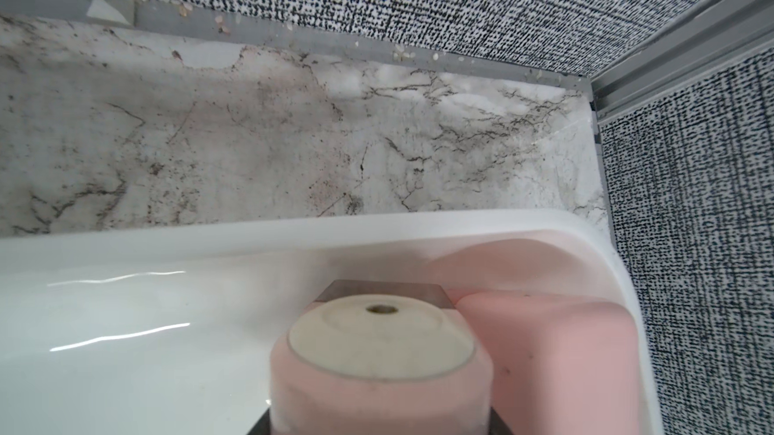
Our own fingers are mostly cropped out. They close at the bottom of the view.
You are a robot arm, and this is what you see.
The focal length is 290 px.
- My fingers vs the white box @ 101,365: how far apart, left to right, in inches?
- Left: 4.3 inches
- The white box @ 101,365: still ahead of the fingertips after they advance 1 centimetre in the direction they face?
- Yes
